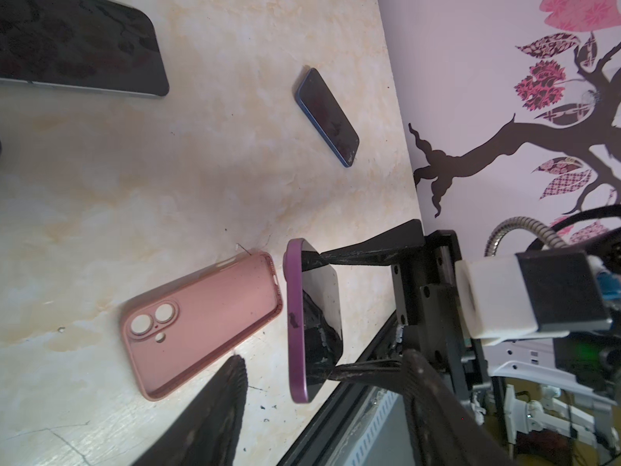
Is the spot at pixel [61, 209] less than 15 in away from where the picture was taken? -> Yes
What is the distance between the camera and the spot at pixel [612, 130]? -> Roughly 17.8 in.
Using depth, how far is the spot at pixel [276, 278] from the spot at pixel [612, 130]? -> About 26.1 in.
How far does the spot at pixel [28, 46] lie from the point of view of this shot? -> Depth: 7.1 in.
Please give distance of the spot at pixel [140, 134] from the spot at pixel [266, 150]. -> It comes to 5.3 in.
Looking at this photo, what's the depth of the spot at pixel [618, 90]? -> Somewhere near 17.1 in.
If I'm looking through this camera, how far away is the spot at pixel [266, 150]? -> About 12.8 in from the camera.
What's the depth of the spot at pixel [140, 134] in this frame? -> Around 9.1 in.
